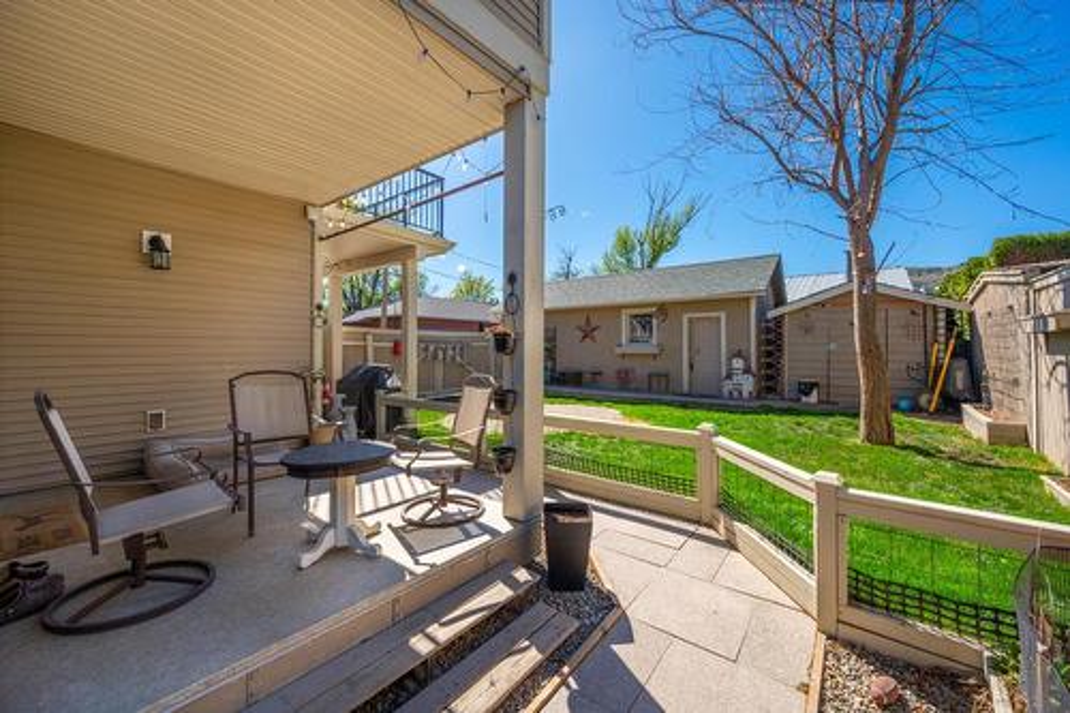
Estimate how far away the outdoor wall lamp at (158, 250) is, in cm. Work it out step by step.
Edges: (156, 231), (156, 270)
True size ≈ 36.5 cm
Size in the image = 270 - 231 = 39 px
Focal length ≈ 460 px
Distance = focal length · true size / size in the image = 460 · 36.5 / 39 = 430.5 cm
